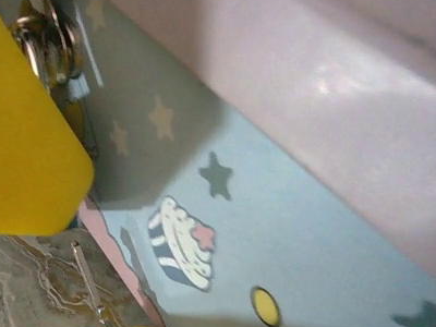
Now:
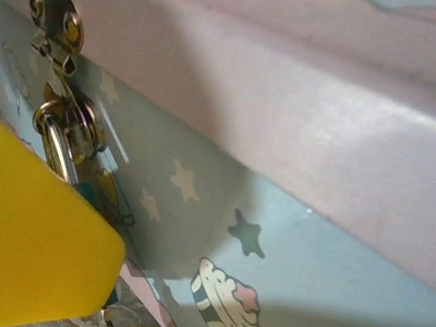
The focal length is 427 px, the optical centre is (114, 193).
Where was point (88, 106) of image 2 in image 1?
moved
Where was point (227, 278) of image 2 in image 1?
moved
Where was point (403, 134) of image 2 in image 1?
moved
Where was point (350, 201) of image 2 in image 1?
moved
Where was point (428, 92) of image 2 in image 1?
moved
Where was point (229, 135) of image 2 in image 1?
moved
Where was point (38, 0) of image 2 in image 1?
out of view
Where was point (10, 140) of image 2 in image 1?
moved
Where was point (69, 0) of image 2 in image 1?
out of view
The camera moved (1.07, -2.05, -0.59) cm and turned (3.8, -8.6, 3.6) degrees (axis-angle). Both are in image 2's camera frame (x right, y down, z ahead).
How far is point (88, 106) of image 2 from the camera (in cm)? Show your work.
Match in image 1: it moved, so can't triangulate
Estimated depth ≈ 8.3 cm
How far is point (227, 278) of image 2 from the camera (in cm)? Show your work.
Match in image 1: it moved, so can't triangulate
Estimated depth ≈ 6.5 cm
